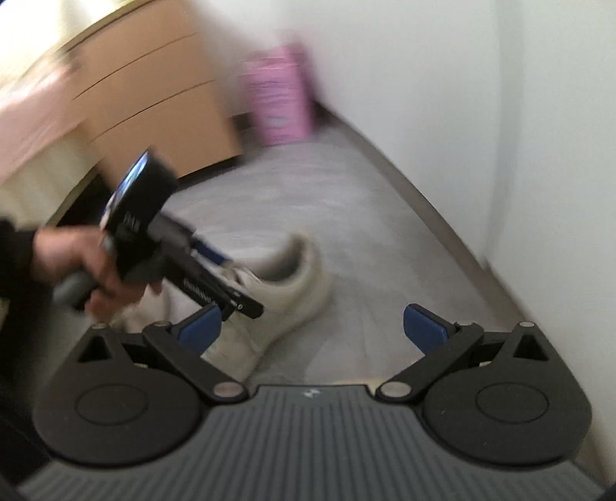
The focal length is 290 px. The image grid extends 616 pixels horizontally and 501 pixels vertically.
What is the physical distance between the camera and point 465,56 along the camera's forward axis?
0.23 meters

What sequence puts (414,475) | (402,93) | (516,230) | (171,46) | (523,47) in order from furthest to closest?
(171,46) → (402,93) → (516,230) → (523,47) → (414,475)

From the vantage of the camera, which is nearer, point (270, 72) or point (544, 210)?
point (544, 210)

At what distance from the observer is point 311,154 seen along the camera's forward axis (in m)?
0.76

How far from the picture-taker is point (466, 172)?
32.4cm

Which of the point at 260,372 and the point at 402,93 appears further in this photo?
the point at 402,93

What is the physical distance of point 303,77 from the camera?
706 millimetres

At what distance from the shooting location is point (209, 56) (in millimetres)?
550

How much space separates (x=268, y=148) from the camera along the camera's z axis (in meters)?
0.85

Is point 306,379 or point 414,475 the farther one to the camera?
point 306,379

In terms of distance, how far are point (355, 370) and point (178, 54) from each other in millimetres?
740

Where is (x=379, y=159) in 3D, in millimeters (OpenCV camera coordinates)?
(163, -201, 668)

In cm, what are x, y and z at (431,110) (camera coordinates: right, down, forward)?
(16.8, -18.7, 35.2)

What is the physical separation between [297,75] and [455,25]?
555 millimetres

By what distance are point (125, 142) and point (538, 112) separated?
843 millimetres

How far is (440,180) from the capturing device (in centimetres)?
39.3

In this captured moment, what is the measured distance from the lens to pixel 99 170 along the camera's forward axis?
27.62 inches

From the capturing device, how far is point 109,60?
47.2cm

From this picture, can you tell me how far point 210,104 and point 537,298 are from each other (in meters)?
0.75

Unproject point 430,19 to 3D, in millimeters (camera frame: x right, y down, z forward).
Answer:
(143, -271, 249)

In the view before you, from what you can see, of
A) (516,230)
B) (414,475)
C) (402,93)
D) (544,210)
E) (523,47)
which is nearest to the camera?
(414,475)

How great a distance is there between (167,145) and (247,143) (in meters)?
0.33

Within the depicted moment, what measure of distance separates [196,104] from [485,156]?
2.107 ft
